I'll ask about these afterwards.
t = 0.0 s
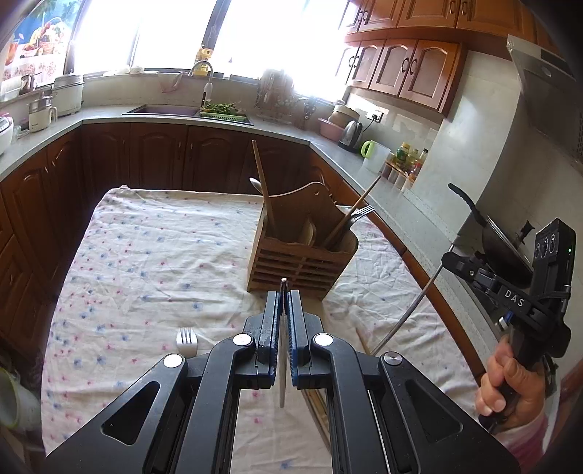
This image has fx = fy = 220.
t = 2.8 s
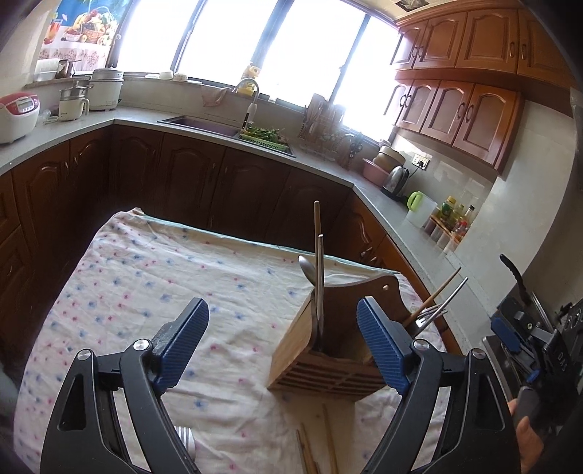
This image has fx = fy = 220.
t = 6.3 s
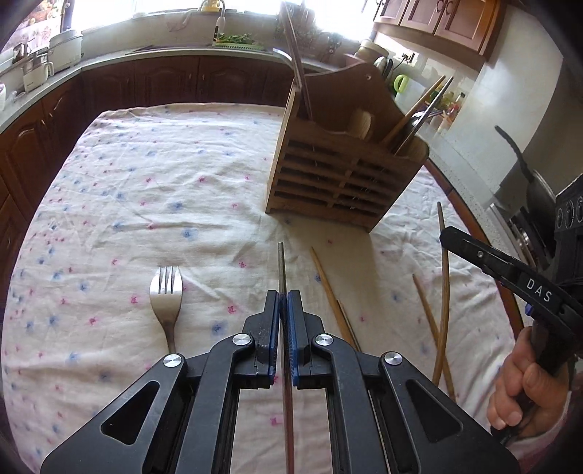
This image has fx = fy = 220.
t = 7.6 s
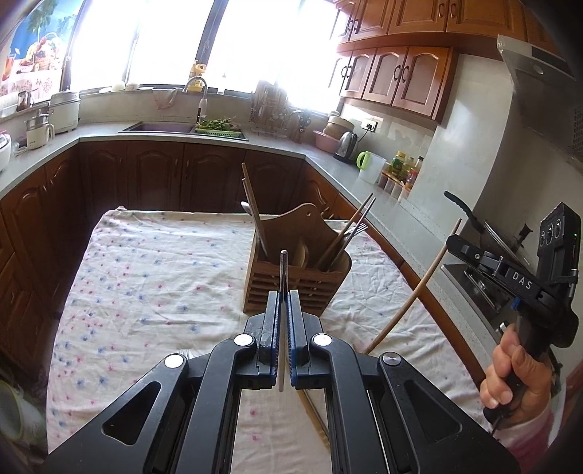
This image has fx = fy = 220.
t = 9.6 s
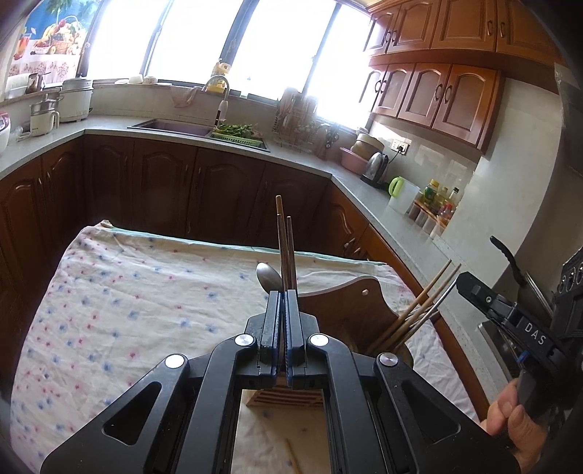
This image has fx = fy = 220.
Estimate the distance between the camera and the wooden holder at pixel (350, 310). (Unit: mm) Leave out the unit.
202
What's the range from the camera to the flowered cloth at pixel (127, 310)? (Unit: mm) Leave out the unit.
259
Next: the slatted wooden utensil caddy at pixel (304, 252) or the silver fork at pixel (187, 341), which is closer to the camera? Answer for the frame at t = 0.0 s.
silver fork
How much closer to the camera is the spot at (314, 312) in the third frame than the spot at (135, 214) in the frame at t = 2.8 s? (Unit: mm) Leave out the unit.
220
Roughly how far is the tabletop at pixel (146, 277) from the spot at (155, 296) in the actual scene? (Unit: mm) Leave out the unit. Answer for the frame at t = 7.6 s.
49
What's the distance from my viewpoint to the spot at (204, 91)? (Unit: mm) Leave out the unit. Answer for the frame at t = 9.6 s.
1225
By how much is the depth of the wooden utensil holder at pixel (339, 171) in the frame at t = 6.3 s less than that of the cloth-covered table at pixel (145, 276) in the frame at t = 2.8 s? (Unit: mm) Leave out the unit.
104
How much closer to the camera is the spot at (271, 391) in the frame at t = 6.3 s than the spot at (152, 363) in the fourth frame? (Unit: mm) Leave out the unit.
94
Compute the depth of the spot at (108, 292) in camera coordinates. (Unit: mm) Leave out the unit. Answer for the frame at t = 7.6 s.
299
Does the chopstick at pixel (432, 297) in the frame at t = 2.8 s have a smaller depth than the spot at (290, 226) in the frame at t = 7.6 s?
Yes.
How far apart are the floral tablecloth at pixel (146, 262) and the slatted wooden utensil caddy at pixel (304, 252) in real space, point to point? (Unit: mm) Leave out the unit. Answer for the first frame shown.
268
